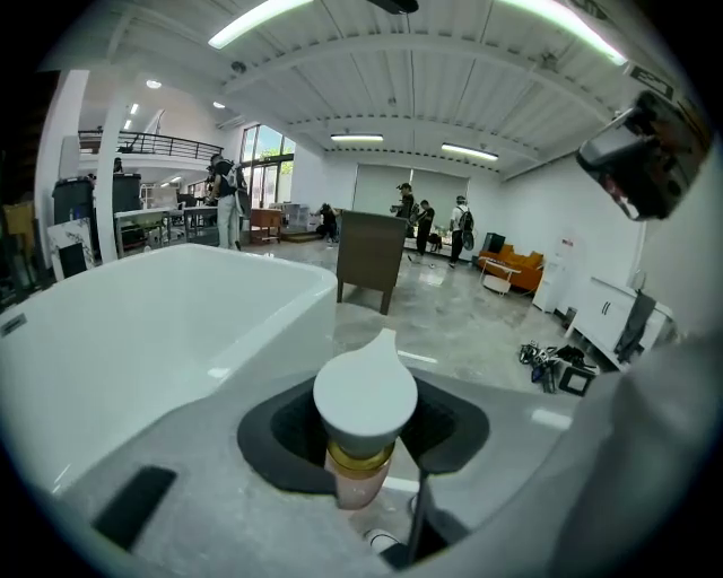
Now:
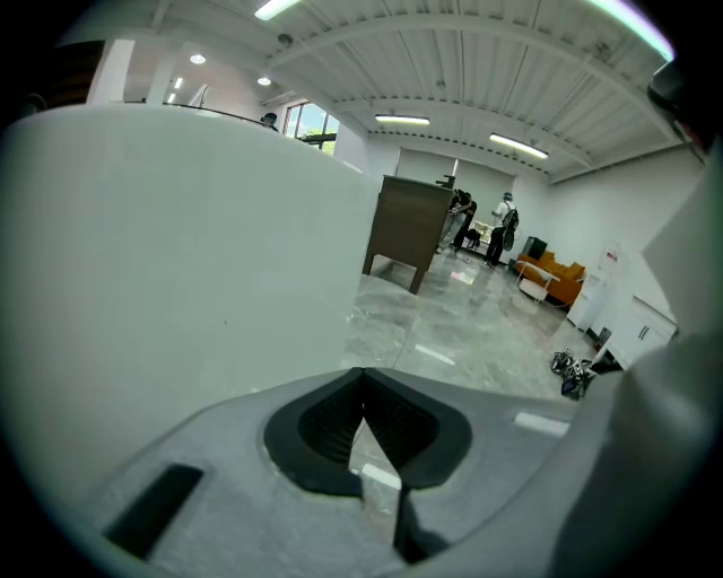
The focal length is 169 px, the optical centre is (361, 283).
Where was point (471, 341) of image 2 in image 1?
[441, 351]
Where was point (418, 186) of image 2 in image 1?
[375, 218]
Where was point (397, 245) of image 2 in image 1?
[363, 274]
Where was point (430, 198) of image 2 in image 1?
[388, 227]
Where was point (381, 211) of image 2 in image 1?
[343, 243]
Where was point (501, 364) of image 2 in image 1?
[470, 367]
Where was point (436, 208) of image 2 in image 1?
[394, 236]
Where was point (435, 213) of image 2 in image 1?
[394, 241]
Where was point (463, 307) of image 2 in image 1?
[431, 318]
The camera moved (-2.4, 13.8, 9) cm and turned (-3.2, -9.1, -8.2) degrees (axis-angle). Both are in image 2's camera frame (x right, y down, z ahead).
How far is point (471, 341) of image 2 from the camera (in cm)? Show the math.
Same point in image 1: (441, 351)
Lens distortion: too large to triangulate
Estimated depth: about 85.1 cm
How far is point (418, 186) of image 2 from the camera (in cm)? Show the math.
Same point in image 1: (375, 218)
Lens distortion: too large to triangulate
Estimated depth: about 97.7 cm
